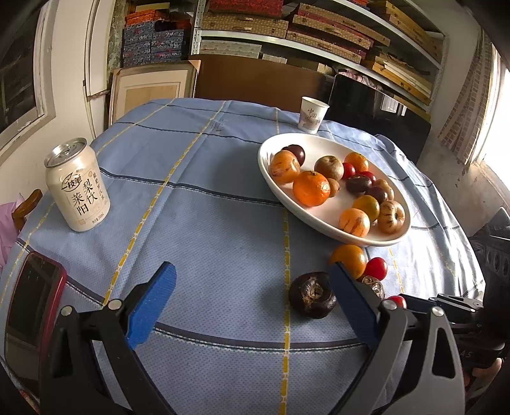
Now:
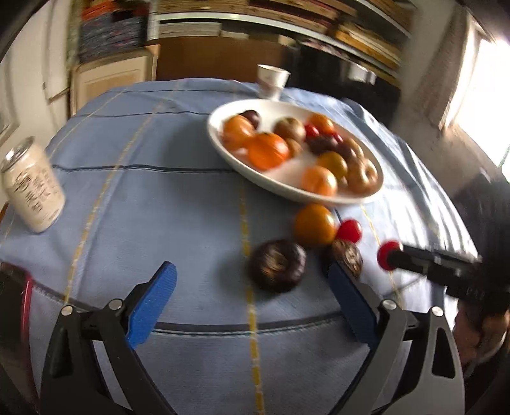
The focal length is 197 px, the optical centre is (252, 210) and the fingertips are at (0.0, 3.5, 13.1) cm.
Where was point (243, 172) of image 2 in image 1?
[289, 206]
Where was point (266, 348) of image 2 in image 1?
[295, 365]
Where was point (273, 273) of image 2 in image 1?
[311, 301]
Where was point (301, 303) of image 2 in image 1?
[329, 329]
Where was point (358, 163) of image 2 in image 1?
[389, 207]
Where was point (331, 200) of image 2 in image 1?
[363, 240]
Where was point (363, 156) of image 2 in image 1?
[394, 199]
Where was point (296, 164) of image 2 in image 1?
[335, 203]
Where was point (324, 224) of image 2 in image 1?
[357, 262]
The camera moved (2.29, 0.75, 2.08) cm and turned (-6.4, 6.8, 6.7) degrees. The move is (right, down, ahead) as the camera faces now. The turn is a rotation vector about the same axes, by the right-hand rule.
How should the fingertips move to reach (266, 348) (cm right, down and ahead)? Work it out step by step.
Match in image 1: (295, 365)
Lens distortion: too large to triangulate
Estimated depth ~ 11.3 cm
Right of the camera ~ 1.0 cm
Down from the camera ~ 9.7 cm
Offset = (right, down, depth) - fingertips = (1.0, 9.7, 11.3) - (0.0, 3.5, 13.1) = (1.0, 6.2, -1.8) cm
Would the fingertips close on that exact spot? no
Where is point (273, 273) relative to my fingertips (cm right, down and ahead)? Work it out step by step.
Match in image 1: (311, 301)
Lens distortion: too large to triangulate
Estimated depth ~ 13.6 cm
Right of the camera ~ 1.6 cm
Down from the camera ~ 4.5 cm
Offset = (right, down, depth) - fingertips = (1.6, 4.5, 13.6) - (0.0, 3.5, 13.1) = (1.6, 1.0, 0.5) cm
Would the fingertips close on that exact spot? maybe
